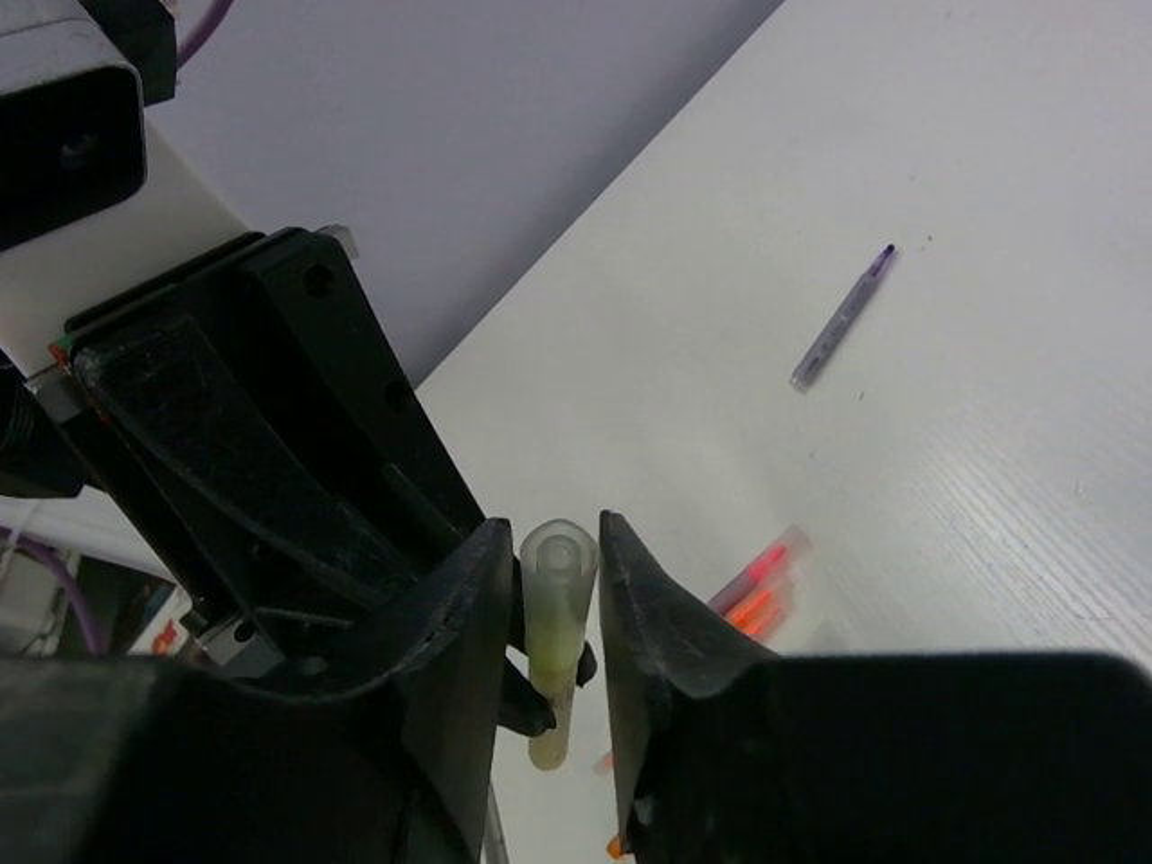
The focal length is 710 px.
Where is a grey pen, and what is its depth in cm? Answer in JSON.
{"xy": [866, 287], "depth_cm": 42.8}
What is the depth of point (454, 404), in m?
0.70
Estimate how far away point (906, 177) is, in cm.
45.1
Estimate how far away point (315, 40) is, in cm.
58.0
